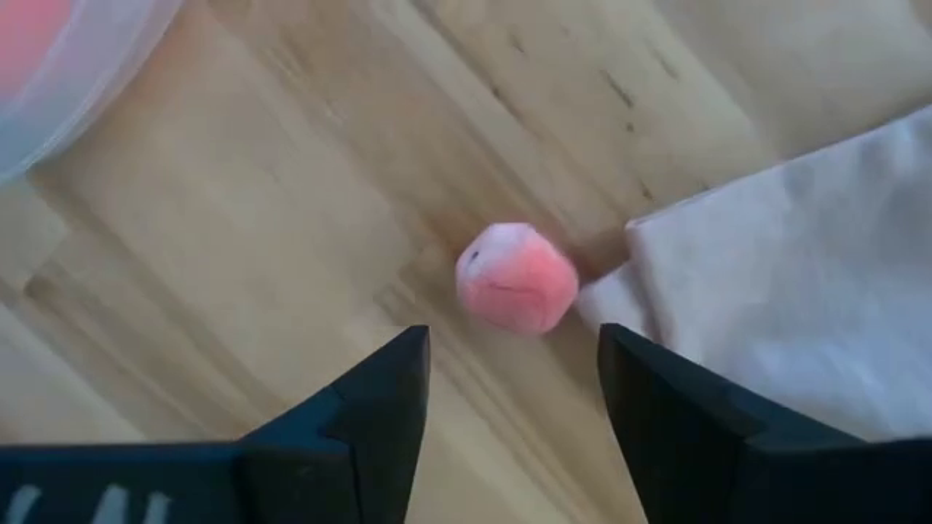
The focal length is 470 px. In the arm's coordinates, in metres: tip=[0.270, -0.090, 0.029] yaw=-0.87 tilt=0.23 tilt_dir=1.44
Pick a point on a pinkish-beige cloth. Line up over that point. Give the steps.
Pinkish-beige cloth: pixel (788, 291)
Going straight down, the gripper lands at: (521, 325)
Offset right in the image ≈ 0.074 m
Offset up in the image ≈ 0.007 m
Image right, in the arm's axes = (cos(yaw), sin(yaw)) = (cos(-0.87), sin(-0.87)) = (0.645, -0.764)
Image up, in the arm's axes = (-sin(yaw), cos(yaw)) = (0.764, 0.645)
Move = offset right × image right + offset up × image up = 0.074 × (0.645, -0.764) + 0.007 × (0.764, 0.645) = (0.053, -0.052) m
New position = tip + move = (0.270, -0.090) + (0.053, -0.052) = (0.323, -0.142) m
Distance to move = √(0.053² + (-0.052)²) = 0.074 m
Lined up before the move (within 0.02 m)? 0.074 ≥ 0.02, so no
